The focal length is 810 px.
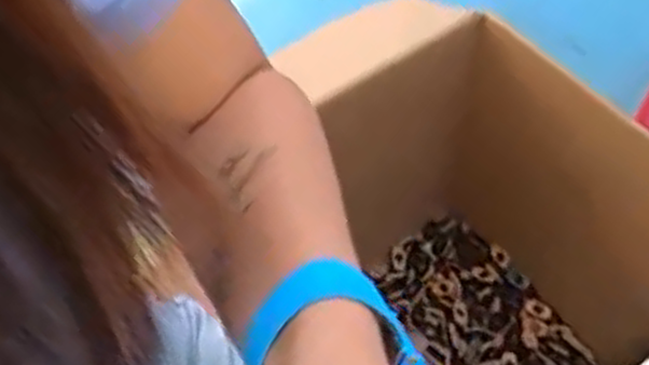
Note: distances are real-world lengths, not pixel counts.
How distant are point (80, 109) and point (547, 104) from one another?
737 mm

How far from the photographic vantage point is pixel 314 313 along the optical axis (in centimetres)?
22.9

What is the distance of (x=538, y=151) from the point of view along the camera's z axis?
89.2cm

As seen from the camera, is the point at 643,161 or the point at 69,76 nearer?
the point at 69,76

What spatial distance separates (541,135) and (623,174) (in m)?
0.100

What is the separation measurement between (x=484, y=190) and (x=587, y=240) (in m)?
0.139

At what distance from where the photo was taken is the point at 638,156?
0.792m

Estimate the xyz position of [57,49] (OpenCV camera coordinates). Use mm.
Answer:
(-60, -30, 180)

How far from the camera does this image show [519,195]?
934 millimetres

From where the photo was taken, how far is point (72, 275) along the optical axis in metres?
0.219

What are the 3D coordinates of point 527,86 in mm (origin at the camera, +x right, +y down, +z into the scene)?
(220, -104, 881)

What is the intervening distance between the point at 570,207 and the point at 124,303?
727mm

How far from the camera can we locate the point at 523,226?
93.5 centimetres

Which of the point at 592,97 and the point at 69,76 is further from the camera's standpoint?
the point at 592,97

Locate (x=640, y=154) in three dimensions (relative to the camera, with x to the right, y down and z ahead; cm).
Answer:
(30.3, -2.8, 78.9)

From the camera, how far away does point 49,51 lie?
18.1 cm

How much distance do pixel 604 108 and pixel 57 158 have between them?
2.296 ft

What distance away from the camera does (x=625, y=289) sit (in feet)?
2.777

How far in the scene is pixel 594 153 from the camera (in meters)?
0.835

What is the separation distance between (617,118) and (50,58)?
27.88 inches
